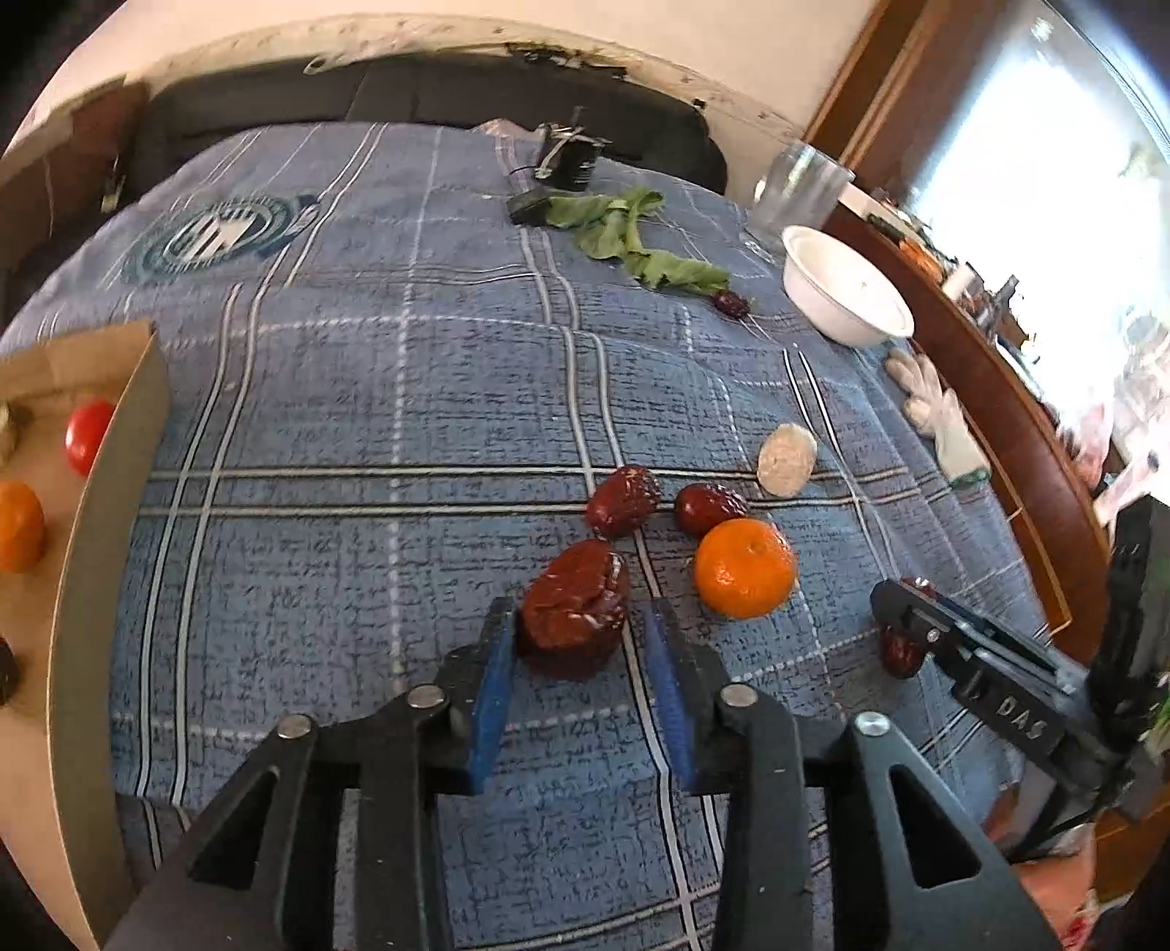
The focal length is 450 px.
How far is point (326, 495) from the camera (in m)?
0.134
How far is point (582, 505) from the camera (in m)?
0.165
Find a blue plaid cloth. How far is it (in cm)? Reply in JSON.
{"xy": [408, 384], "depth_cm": 16.8}
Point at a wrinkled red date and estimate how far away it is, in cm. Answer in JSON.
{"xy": [627, 497], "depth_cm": 15.4}
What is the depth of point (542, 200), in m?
0.279
